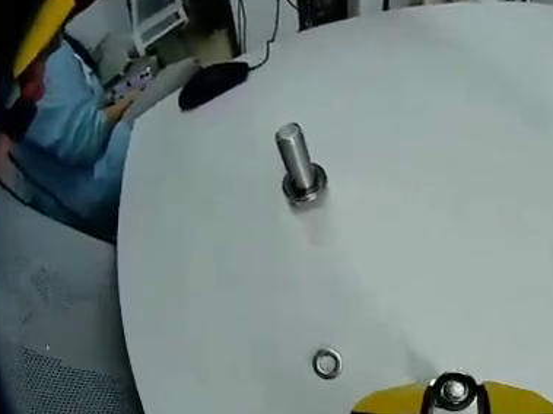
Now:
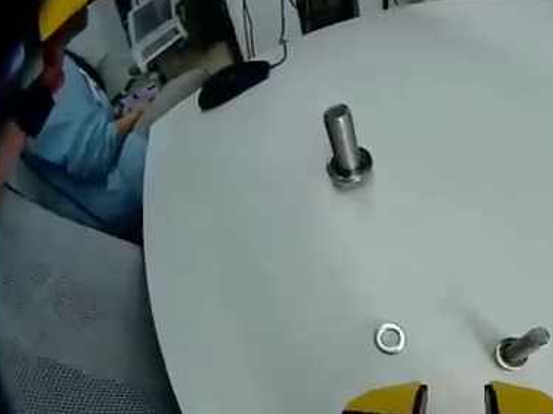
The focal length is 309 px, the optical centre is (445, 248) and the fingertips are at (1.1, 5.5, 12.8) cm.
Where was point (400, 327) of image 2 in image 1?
[338, 353]
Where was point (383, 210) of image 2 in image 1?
[334, 231]
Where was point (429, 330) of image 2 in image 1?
[369, 356]
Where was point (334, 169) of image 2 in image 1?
[290, 187]
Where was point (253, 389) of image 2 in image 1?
[208, 402]
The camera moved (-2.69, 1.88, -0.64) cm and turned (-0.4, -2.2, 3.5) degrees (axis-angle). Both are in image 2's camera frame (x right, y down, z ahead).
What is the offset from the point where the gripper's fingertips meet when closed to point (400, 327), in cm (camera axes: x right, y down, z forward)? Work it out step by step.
In image 1: (338, 353)
Lens distortion: too large to triangulate
Depth ~ 18.3 cm
Right of the camera ~ -2.8 cm
Down from the camera ~ 4.9 cm
From the fingertips = (right, down, depth) - fingertips = (-2.8, 4.9, 18.3) - (1.1, 5.5, 12.8) = (-3.9, -0.6, 5.5) cm
Would closing now pinch that exact spot? no
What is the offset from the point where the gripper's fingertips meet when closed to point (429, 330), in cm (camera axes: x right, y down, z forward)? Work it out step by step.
In image 1: (369, 356)
Lens distortion: too large to triangulate
Depth ~ 18.5 cm
Right of the camera = (x - centre x) * depth / focal length = (429 - 445) * 18.5 / 309 = -1.0 cm
Down from the camera = (y - centre y) * depth / focal length = (330 - 248) * 18.5 / 309 = 4.9 cm
From the fingertips = (right, down, depth) - fingertips = (-1.0, 4.9, 18.5) - (1.1, 5.5, 12.8) = (-2.1, -0.6, 5.7) cm
Would closing now pinch that exact spot? no
